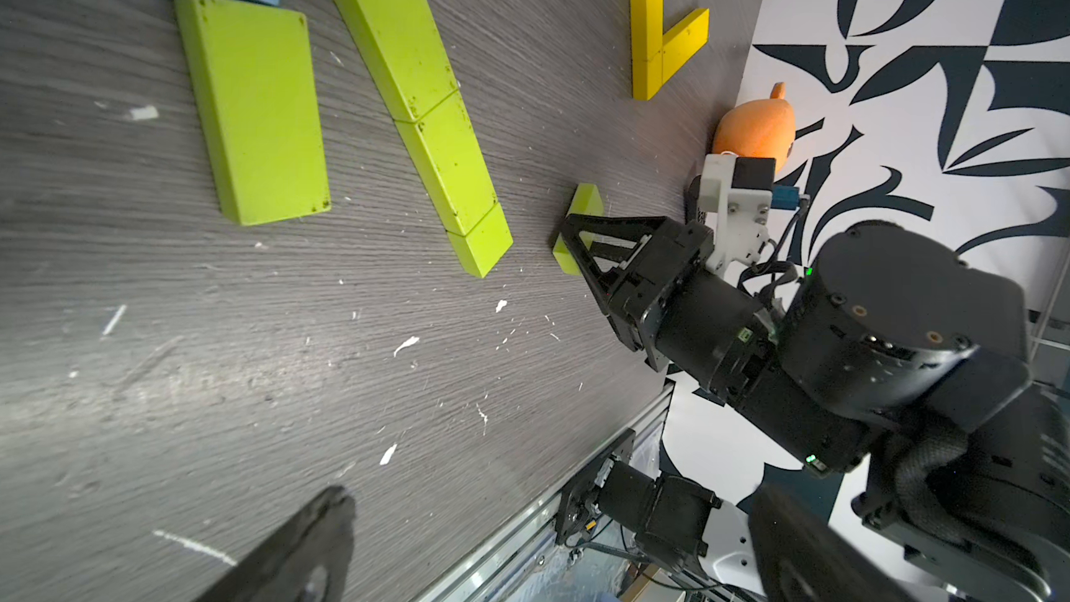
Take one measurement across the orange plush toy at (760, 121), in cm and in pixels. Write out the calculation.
True size ≈ 8.6 cm
Edge pixels: (728, 111), (794, 133)
Size in pixels = √((794 - 728)² + (133 - 111)²) = 70 px
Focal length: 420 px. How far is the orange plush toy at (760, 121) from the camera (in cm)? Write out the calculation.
Depth = focal length × true size / size in pixels = 420 × 8.6 / 70 = 51.6 cm
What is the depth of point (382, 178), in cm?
18.3
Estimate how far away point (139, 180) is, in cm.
11.9
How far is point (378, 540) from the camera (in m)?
0.24
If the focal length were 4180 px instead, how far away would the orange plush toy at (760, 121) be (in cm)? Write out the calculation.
Depth = focal length × true size / size in pixels = 4180 × 8.6 / 70 = 513.5 cm
